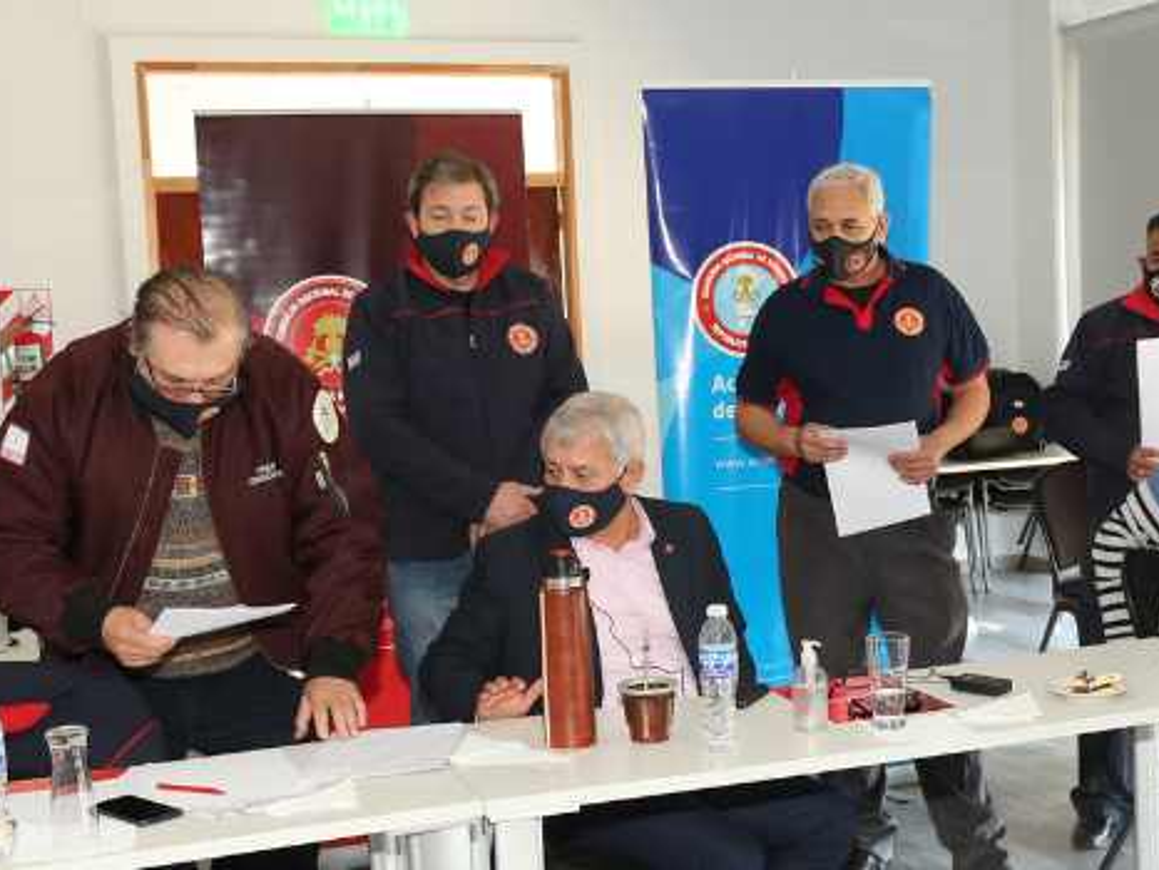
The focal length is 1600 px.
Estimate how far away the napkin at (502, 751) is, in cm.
236.7
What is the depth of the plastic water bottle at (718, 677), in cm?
240.6
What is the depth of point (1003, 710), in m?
2.557
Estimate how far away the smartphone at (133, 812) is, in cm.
212.1
